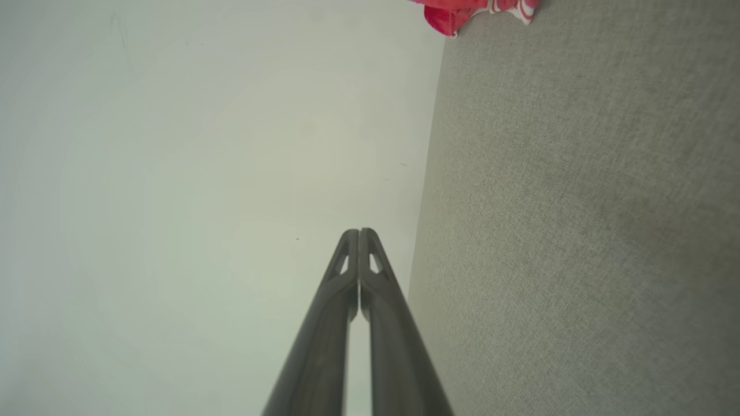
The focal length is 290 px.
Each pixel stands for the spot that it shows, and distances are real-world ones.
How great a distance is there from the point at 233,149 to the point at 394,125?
1.040ft

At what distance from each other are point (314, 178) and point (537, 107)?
46.9 centimetres

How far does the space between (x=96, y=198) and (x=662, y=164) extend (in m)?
0.788

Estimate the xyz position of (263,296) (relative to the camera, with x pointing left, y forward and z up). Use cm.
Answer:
(25.2, 66.8, -15.6)

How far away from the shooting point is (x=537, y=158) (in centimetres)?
17.5

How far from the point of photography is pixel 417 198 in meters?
0.621

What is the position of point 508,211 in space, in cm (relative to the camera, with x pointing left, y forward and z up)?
(-10.1, 20.4, 1.4)

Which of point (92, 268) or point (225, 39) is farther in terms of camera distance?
point (92, 268)

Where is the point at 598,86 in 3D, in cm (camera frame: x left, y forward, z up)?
(-11.2, 13.4, 7.1)

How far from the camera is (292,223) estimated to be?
619mm

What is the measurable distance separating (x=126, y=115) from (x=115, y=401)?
745 mm

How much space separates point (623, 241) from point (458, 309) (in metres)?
0.183

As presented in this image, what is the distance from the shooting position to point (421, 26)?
0.469m

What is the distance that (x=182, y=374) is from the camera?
71.5cm

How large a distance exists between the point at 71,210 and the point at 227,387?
1.799ft

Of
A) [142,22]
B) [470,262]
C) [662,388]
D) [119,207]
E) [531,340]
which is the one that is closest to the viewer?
[662,388]

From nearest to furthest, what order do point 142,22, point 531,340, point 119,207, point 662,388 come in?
point 662,388 < point 531,340 < point 142,22 < point 119,207

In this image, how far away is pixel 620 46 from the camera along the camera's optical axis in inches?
4.78

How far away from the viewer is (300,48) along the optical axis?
0.481m

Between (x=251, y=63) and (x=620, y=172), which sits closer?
(x=620, y=172)

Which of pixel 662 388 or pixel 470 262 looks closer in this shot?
pixel 662 388

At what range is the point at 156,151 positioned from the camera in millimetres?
529

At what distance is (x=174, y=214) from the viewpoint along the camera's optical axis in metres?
0.581
